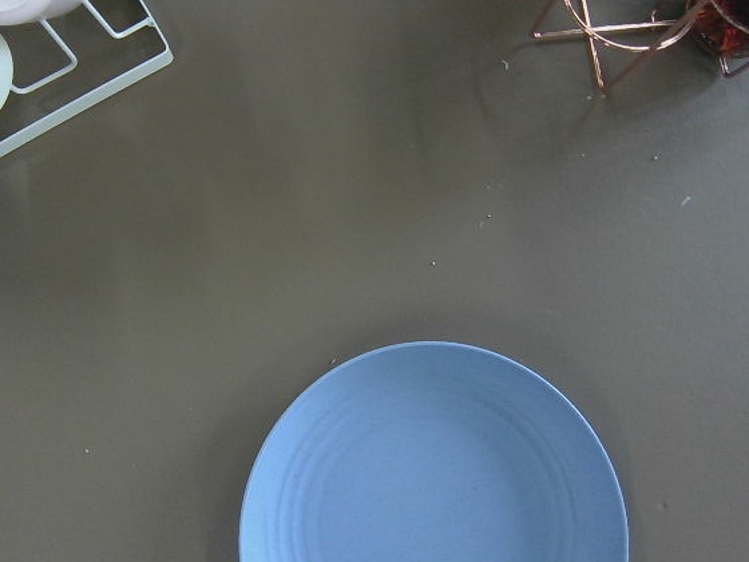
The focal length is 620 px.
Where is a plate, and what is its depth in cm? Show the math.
Position in the image: (432, 473)
Edge pixels: (252, 470), (613, 470)
Size in the image = 613 - 252 = 361 px
Actual size ≈ 21.5 cm
Depth = focal length * actual size / size in the image = 620 * 21.5 / 361 = 36.9 cm
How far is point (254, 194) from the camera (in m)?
0.41
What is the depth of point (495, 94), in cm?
42.3
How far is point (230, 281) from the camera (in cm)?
40.4
